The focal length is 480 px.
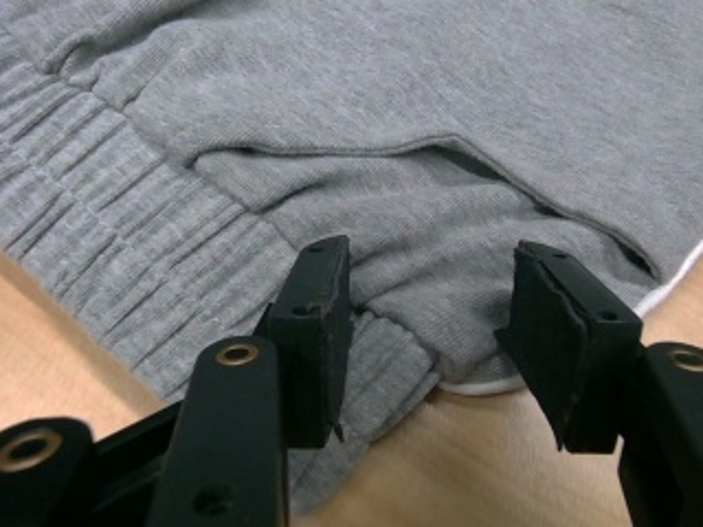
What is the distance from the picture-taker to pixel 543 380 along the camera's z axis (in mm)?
76

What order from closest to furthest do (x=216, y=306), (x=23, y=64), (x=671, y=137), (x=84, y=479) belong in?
(x=84, y=479) → (x=216, y=306) → (x=671, y=137) → (x=23, y=64)

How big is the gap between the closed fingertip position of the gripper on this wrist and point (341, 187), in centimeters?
3.2

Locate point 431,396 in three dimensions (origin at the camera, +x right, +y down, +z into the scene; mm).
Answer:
(16, 27, 95)

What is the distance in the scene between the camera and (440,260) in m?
0.099

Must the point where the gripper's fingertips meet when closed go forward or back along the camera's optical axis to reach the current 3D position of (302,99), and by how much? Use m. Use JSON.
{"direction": "forward", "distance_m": 0.020}

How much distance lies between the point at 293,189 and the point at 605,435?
80 mm

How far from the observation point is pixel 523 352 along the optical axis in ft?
0.276

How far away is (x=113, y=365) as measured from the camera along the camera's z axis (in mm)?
101

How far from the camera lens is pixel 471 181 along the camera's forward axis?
0.380 ft

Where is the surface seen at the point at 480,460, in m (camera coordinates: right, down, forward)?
(0.028, 0.043, 0.103)

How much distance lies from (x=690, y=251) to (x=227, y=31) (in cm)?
13.9

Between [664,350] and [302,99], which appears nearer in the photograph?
[664,350]

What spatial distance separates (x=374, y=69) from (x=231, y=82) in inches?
1.61

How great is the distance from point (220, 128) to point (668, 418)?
11.1cm

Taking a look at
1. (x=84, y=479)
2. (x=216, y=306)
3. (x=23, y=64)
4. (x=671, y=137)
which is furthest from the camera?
(x=23, y=64)

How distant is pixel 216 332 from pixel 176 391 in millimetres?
13

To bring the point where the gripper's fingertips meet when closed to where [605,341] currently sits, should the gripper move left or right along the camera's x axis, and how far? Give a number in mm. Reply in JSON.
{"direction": "right", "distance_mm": 17}

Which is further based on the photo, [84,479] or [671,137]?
[671,137]

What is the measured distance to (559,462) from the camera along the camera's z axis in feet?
0.336

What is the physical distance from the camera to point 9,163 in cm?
12.0

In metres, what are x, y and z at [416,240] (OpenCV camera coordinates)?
(0.014, -0.005, 0.102)

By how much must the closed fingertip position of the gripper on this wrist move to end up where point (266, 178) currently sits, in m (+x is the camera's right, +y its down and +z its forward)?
(-0.038, -0.026, 0.002)

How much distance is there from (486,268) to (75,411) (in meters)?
0.094

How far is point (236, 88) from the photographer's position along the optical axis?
0.134 m

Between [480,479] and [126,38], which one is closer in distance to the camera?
[480,479]

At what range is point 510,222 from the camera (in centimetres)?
10.6
